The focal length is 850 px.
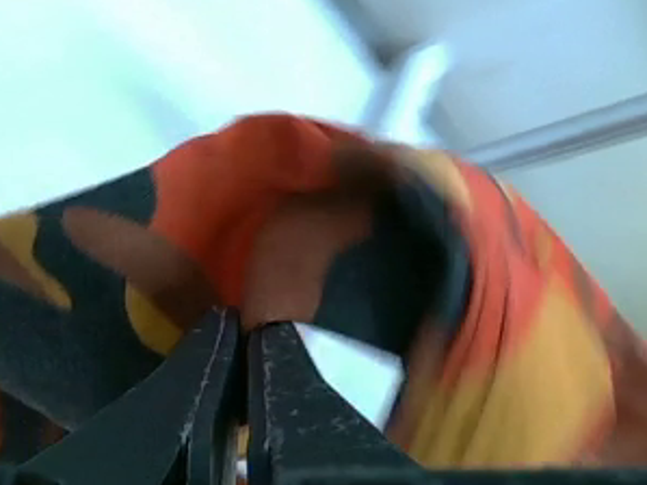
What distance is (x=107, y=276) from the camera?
0.16 meters

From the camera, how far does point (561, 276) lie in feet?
0.54

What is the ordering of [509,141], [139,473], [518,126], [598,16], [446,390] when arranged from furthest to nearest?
[518,126]
[598,16]
[509,141]
[446,390]
[139,473]

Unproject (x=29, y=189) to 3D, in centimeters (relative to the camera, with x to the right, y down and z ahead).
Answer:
(-13.7, -2.5, 38.5)

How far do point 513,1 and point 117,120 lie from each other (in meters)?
0.36

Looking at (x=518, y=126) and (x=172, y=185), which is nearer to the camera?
(x=172, y=185)

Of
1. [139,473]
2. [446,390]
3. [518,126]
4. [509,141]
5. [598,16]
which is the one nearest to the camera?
[139,473]

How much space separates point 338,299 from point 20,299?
0.216 ft

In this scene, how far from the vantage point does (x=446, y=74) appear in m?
0.72

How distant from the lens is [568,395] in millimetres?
159

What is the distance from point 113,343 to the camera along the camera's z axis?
0.16 metres

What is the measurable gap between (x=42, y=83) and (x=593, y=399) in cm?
32.6

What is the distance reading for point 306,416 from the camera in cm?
9.4

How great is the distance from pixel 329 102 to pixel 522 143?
0.15 m

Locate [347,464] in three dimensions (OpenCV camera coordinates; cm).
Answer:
(0.2, 2.1, 8.0)

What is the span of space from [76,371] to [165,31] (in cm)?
36.5

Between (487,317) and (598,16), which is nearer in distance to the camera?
(487,317)

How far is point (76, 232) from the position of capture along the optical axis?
15.9 centimetres

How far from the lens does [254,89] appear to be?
1.795ft

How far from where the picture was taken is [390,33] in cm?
70.3

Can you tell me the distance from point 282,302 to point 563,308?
57mm

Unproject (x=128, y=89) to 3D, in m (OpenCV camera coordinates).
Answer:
(-0.106, -0.083, 0.455)

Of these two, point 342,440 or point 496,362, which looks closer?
point 342,440
